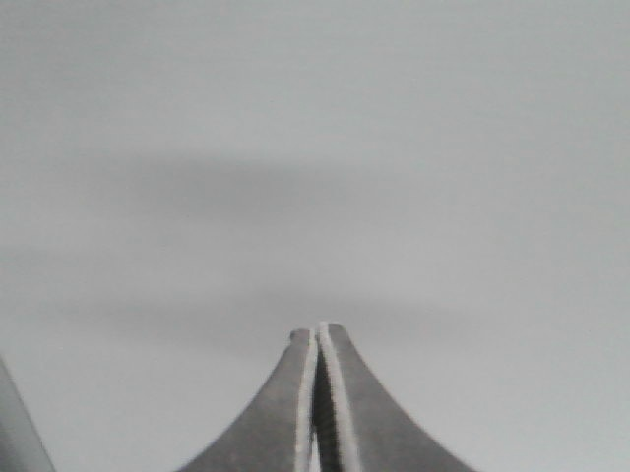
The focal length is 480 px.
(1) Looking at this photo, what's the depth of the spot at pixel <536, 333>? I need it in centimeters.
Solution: The camera is 26.6cm from the spot at pixel <536, 333>.
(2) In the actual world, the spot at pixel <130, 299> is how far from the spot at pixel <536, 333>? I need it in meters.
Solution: I'd say 0.228m.
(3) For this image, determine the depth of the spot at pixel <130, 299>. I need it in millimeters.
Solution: It's roughly 280mm from the lens.
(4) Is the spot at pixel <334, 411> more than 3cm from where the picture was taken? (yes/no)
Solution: Yes.
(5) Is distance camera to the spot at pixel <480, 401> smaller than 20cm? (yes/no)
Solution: No.
